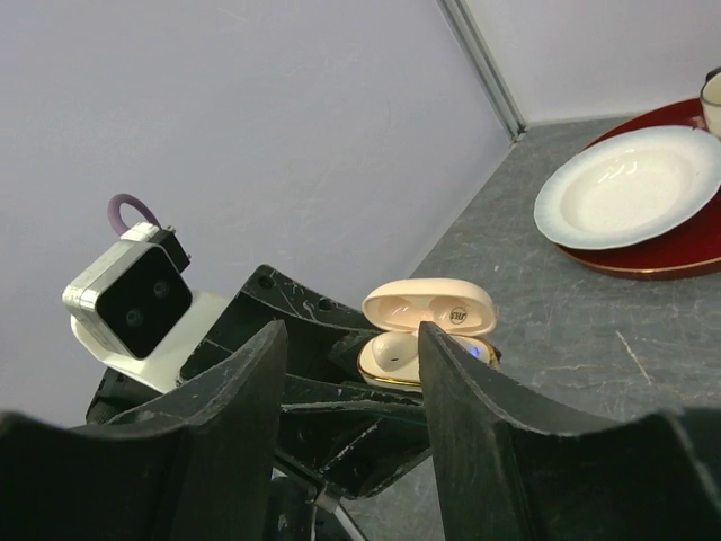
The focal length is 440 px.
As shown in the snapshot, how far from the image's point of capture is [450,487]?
103 mm

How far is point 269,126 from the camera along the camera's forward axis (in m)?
0.653

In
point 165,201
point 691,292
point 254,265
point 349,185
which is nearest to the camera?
point 691,292

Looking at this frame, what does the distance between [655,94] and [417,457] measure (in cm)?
73.0

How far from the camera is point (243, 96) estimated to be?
2.052 ft

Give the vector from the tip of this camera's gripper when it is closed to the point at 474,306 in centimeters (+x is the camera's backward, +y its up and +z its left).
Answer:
(-0.7, 0.8, -4.3)

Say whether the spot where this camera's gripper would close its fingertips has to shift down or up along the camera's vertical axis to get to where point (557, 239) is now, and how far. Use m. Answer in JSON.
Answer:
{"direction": "up", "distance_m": 0.060}

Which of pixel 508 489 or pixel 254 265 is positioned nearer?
pixel 508 489

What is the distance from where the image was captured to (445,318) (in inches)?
6.69

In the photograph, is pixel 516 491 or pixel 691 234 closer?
pixel 516 491

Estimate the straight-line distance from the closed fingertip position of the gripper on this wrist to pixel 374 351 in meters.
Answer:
0.027

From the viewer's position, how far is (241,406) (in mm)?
92

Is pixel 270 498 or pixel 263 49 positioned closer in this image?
pixel 270 498

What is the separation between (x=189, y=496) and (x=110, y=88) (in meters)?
0.610

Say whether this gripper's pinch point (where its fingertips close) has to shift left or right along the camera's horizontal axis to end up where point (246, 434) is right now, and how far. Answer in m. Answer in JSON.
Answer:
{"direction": "left", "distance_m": 0.022}

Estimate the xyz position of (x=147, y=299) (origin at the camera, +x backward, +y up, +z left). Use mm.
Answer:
(-197, -13, 95)

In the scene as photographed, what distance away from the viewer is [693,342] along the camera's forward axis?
40.6cm

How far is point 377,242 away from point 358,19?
0.363 m

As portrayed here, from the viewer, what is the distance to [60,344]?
56.8cm

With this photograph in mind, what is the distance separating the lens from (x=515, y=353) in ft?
1.699

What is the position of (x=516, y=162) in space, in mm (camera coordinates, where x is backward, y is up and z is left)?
(-781, 193, -281)

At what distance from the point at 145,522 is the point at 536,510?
52 millimetres

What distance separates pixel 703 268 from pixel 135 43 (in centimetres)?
68.8

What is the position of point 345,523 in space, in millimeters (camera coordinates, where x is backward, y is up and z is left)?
(-504, -291, 15)

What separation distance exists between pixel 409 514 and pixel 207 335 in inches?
14.52

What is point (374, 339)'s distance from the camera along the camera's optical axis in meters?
0.177

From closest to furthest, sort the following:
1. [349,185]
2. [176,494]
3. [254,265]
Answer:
[176,494], [254,265], [349,185]
